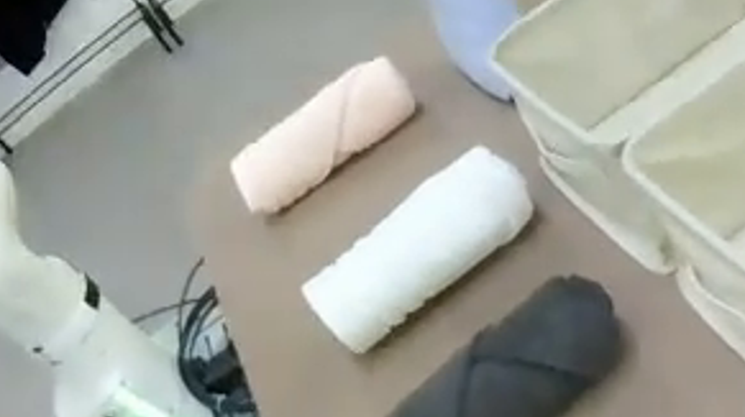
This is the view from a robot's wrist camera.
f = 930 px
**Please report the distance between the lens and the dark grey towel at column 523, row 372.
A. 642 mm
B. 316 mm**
A.

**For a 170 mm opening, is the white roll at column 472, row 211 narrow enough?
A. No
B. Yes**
B.

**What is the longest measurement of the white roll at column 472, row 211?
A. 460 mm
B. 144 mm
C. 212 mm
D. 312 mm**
C.

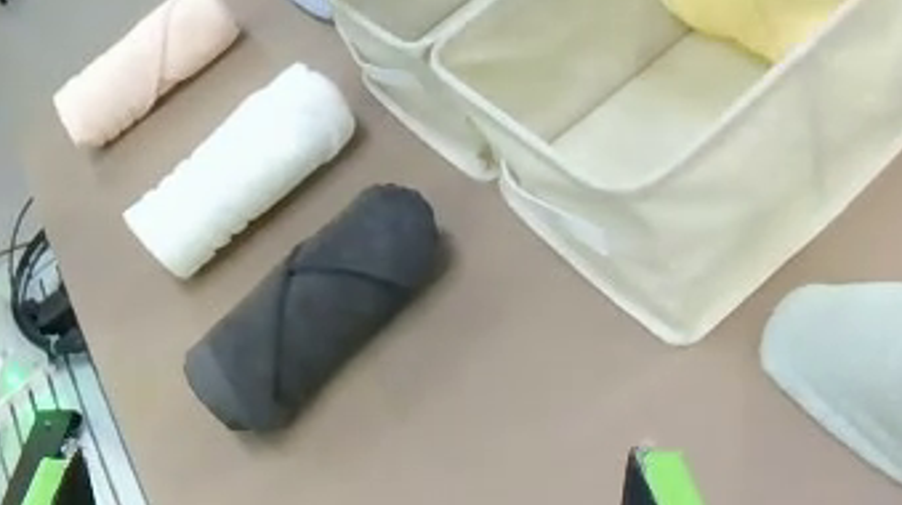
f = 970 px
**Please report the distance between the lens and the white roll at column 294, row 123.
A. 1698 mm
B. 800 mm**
B.

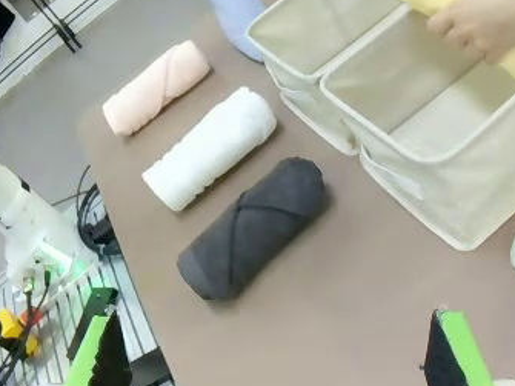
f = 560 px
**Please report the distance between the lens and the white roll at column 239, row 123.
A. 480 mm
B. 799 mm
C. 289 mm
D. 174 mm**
B.

